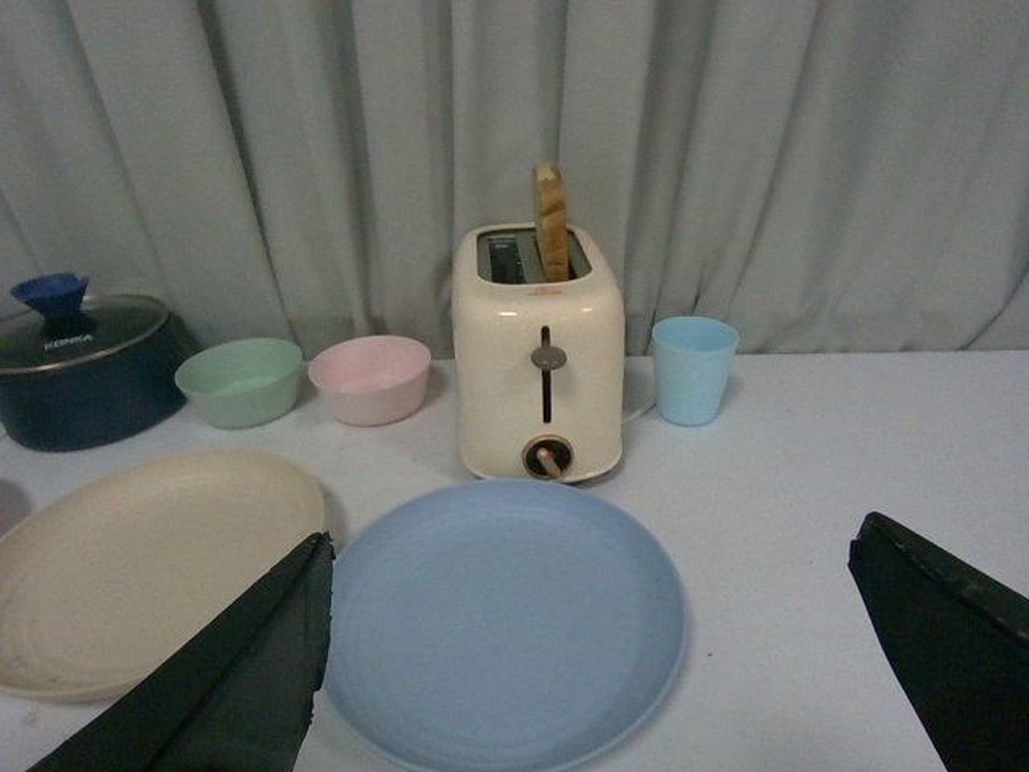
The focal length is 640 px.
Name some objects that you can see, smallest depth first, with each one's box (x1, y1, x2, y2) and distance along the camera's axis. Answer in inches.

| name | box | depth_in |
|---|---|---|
| blue plate | [325, 481, 685, 772] | 15.9 |
| cream toaster | [452, 224, 624, 482] | 17.2 |
| beige plate | [0, 449, 325, 701] | 17.4 |
| bread slice | [534, 162, 569, 281] | 19.2 |
| light blue cup | [651, 317, 740, 426] | 21.8 |
| dark blue pot | [0, 296, 191, 452] | 22.7 |
| grey curtain | [0, 0, 1029, 357] | 23.4 |
| pink bowl | [309, 335, 431, 426] | 26.7 |
| green bowl | [175, 338, 302, 429] | 27.1 |

